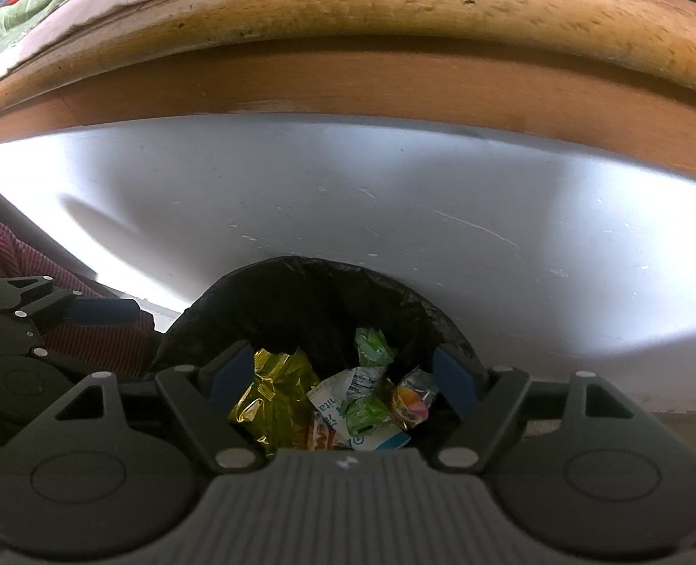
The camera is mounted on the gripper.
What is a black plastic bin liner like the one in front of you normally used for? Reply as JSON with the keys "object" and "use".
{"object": "bin liner", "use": "holding rubbish and keeping the bin clean"}

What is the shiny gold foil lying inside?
It is lying inside a bin lined with a black bag.

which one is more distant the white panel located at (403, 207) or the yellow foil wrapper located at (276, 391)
the yellow foil wrapper

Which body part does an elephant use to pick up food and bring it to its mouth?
Its trunk

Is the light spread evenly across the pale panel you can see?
No, it is bright at the left and right sides and dimmer in between.

